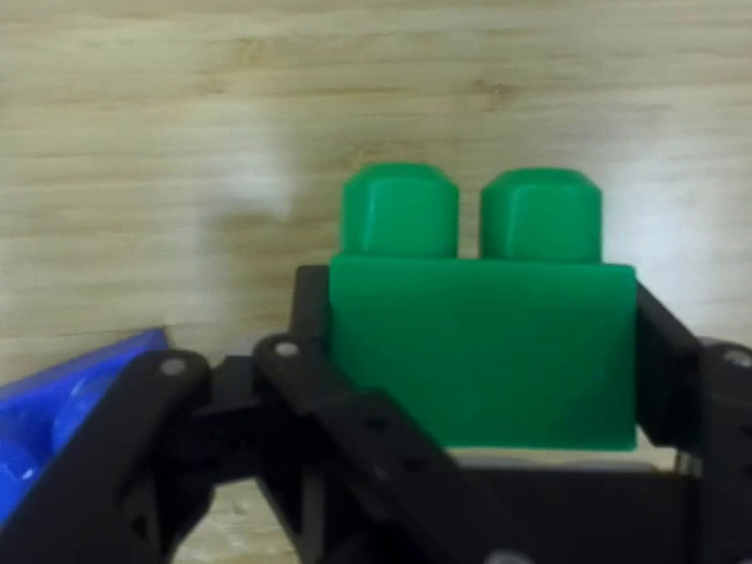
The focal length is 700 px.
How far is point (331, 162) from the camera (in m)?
0.211
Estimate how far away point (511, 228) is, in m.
0.147
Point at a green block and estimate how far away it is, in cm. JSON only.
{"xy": [491, 340], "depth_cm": 14.1}
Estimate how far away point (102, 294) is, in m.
0.215
